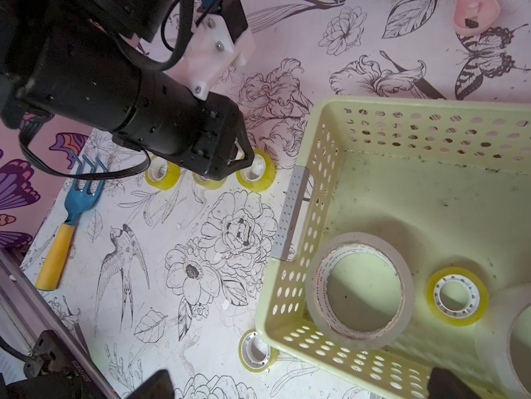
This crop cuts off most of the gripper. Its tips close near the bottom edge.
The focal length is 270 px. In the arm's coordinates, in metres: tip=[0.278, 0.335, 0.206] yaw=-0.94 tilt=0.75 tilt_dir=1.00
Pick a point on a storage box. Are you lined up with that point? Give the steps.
Storage box: at (464, 109)
Where the gripper would land if lowered vertically: (357, 338)
Offset right in the image ≈ 0.092 m
Offset up in the image ≈ 0.163 m
Image right, in the arm's axes = (cos(yaw), sin(yaw)) = (cos(-0.94), sin(-0.94)) = (0.590, -0.808)
Image up, in the arm's axes = (-sin(yaw), cos(yaw)) = (0.808, 0.590)
Move = offset right · image right + offset up · image up = 0.092 · (0.590, -0.808) + 0.163 · (0.808, 0.590) = (0.186, 0.022) m
Target = tip + move = (0.278, 0.335) + (0.186, 0.022) = (0.464, 0.357) m
Length of the move = √(0.186² + 0.022²) = 0.187 m
Lined up (within 0.02 m)? 0.187 ≥ 0.02, so no
